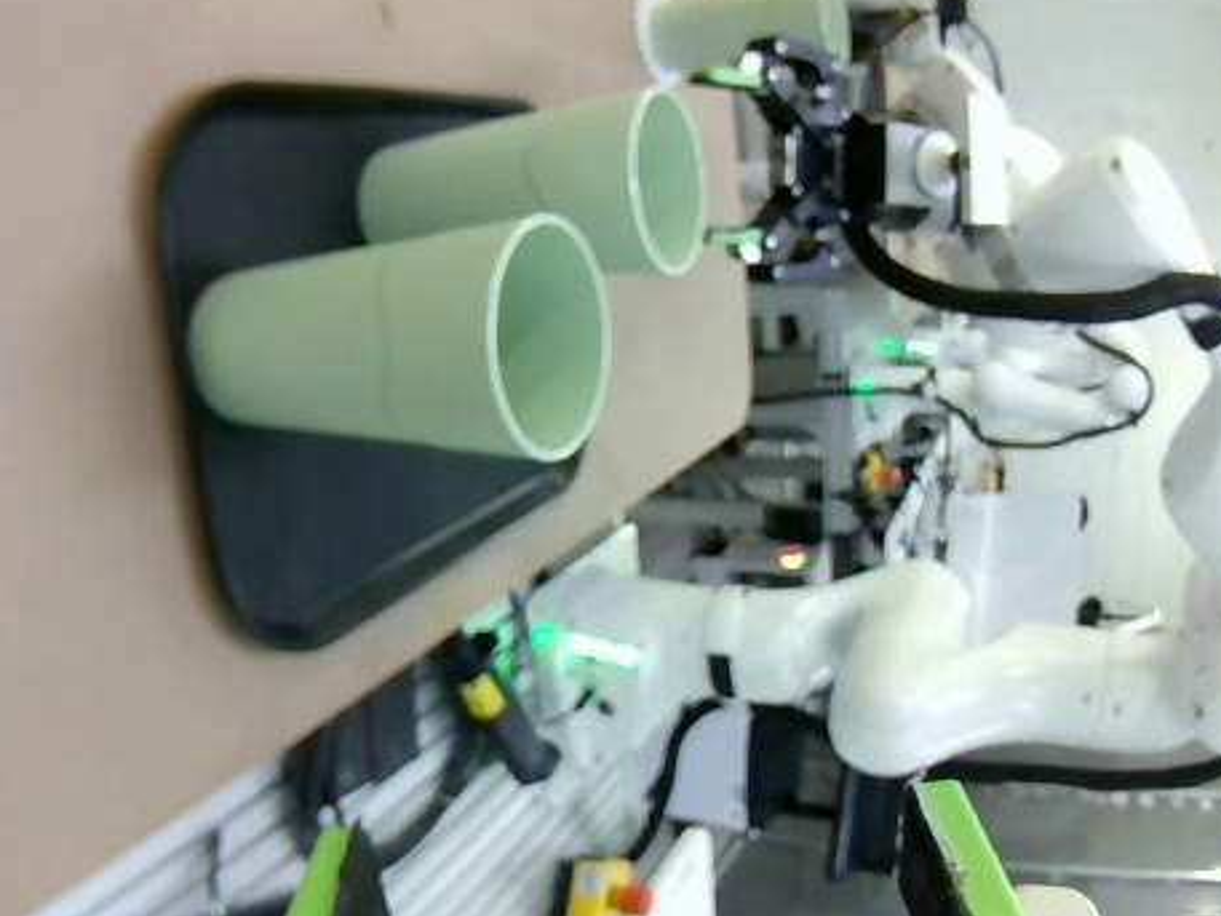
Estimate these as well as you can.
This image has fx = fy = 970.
How much is the width of the cups at (402, 332)?
A. 33 centimetres
B. 70 centimetres
C. 7 centimetres
D. 15 centimetres
C
